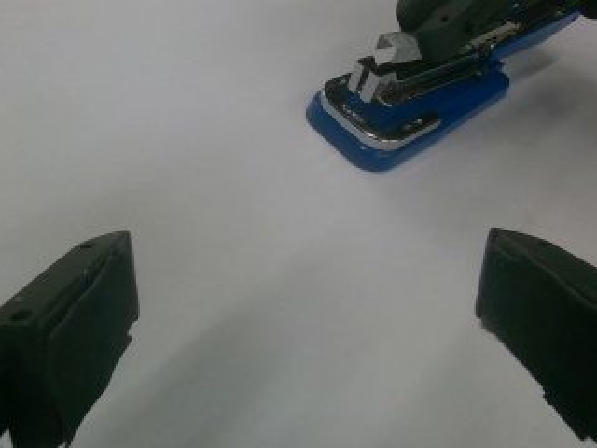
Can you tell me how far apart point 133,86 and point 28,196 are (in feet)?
0.275

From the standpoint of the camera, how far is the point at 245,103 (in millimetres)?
219

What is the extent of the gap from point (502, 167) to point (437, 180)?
0.143 feet

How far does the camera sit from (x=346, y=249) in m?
0.175

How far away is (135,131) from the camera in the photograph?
191 mm

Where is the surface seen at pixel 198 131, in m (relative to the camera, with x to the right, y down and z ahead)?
(-0.050, -0.046, 0.199)

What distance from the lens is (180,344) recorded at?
13.8 cm

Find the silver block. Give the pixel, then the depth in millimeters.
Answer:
(392, 51), 182 millimeters

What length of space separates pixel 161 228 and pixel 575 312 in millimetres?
139

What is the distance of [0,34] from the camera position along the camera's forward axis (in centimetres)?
21.4

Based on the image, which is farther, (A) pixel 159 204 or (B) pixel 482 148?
(B) pixel 482 148

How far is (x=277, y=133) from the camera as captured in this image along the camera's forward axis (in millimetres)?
209

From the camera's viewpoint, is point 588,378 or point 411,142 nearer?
point 588,378

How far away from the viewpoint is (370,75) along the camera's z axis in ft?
0.611

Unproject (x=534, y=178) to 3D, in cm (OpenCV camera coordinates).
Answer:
(12.6, -2.5, 22.7)

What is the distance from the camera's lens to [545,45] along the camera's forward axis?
1.055 ft

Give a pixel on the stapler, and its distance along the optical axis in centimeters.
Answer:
(403, 131), 20.4 centimeters

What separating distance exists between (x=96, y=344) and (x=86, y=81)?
181mm

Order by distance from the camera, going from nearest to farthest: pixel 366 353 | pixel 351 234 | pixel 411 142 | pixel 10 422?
1. pixel 10 422
2. pixel 366 353
3. pixel 351 234
4. pixel 411 142
